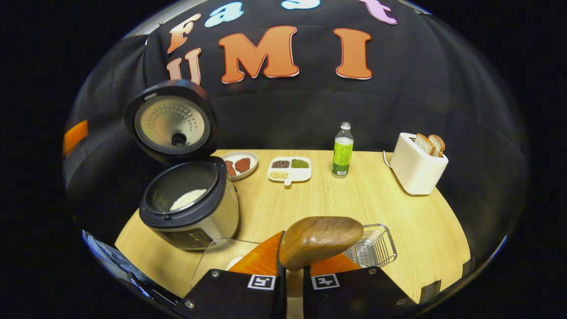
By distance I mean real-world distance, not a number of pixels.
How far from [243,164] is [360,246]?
0.538 m

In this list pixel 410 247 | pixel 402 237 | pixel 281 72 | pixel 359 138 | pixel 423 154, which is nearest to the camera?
pixel 410 247

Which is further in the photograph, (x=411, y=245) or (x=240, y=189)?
(x=240, y=189)

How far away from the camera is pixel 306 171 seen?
56.2 cm

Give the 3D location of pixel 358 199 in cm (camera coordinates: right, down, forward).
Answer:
(22.4, 13.4, 41.9)

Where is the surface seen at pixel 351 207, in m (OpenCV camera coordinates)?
(0.190, 0.152, 0.396)

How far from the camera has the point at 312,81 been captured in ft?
1.960

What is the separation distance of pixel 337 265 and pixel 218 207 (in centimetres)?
23.8

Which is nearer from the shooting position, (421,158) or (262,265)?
(262,265)

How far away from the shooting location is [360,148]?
73.8 centimetres

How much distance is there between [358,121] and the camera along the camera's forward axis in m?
0.662

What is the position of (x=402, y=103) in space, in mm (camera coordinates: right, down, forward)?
(565, -314, 553)

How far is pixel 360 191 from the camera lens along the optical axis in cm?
45.0

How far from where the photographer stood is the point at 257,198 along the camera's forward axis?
473 mm

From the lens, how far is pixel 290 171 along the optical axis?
22.47 inches

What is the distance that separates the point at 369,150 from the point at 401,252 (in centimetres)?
61.8

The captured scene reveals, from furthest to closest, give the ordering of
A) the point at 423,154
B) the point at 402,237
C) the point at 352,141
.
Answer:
the point at 352,141, the point at 423,154, the point at 402,237

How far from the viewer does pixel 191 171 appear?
0.391m

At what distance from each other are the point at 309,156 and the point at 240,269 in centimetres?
64.1

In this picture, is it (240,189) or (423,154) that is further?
(240,189)

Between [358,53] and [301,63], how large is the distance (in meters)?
0.263

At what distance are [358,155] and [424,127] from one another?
458 mm

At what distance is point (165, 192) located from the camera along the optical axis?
1.101 ft
